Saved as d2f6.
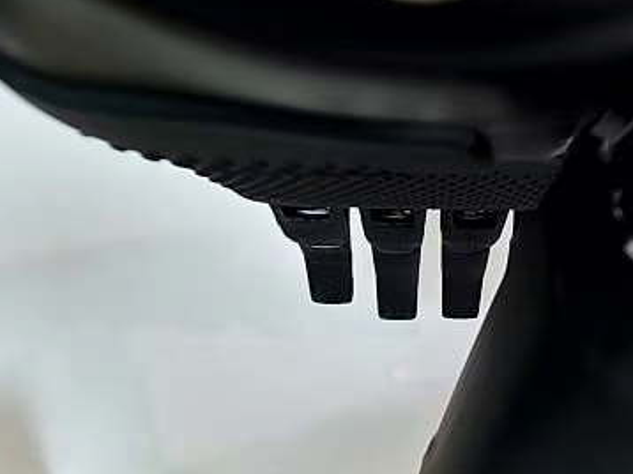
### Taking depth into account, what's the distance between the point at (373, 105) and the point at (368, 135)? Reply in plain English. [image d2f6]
I'd say 4 mm.

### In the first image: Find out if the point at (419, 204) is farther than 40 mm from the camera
Yes

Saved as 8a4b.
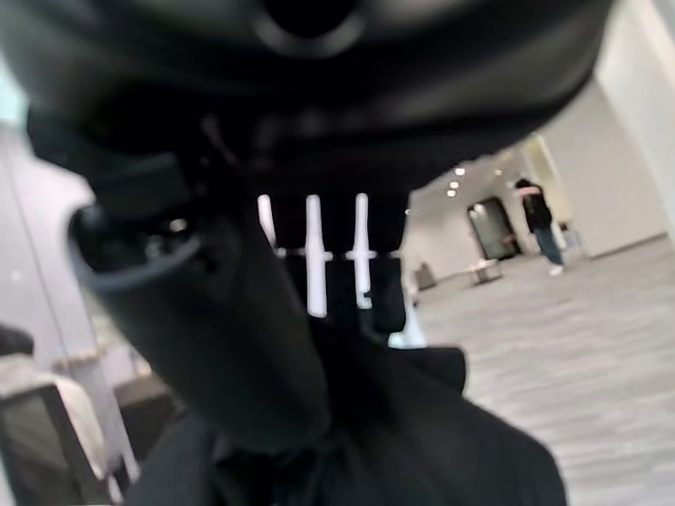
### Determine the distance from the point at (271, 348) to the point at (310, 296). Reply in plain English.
Best guess: 77 mm.

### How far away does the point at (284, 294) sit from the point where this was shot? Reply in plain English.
Looks like 80 mm.

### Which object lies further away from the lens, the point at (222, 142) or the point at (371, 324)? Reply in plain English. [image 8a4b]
The point at (371, 324) is further.

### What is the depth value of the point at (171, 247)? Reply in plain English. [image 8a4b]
The depth is 63 mm.

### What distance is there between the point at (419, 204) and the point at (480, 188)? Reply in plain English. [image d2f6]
Best guess: 12 mm.

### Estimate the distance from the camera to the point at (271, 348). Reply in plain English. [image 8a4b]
Depth: 78 mm.

